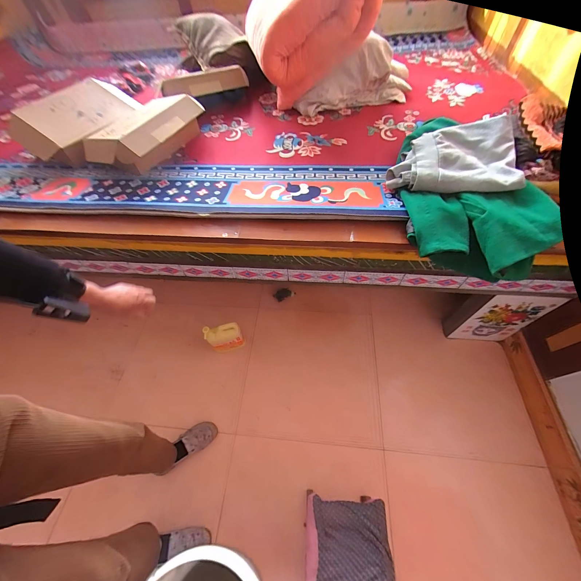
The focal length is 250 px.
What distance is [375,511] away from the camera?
0.741 metres

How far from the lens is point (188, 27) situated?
138.2cm

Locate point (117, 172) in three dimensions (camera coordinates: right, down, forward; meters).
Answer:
(-0.678, -0.463, 0.990)

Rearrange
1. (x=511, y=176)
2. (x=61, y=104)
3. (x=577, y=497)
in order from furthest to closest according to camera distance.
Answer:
(x=61, y=104) > (x=577, y=497) > (x=511, y=176)

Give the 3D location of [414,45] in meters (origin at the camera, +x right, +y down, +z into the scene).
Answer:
(0.685, -1.358, 1.399)

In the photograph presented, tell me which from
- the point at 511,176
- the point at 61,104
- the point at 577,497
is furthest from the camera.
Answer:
the point at 61,104

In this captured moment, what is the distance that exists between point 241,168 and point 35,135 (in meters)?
0.794

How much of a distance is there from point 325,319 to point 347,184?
2.220 ft

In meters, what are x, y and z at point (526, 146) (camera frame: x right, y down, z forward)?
(0.687, -0.420, 0.735)

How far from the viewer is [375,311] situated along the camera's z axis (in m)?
1.350

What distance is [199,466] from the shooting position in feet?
3.164

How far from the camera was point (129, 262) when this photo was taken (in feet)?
3.068

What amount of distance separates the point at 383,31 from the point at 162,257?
1.780 metres

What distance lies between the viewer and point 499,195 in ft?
2.315

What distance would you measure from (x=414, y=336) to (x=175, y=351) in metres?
1.228

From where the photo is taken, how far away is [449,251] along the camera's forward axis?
0.657m

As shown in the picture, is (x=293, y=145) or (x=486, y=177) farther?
(x=293, y=145)

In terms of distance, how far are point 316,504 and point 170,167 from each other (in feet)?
4.158

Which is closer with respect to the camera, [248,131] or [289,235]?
[289,235]

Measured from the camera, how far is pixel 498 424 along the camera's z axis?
3.428ft

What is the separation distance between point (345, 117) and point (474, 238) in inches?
31.79

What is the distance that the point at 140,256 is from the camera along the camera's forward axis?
923 millimetres

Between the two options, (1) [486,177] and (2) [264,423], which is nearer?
(1) [486,177]
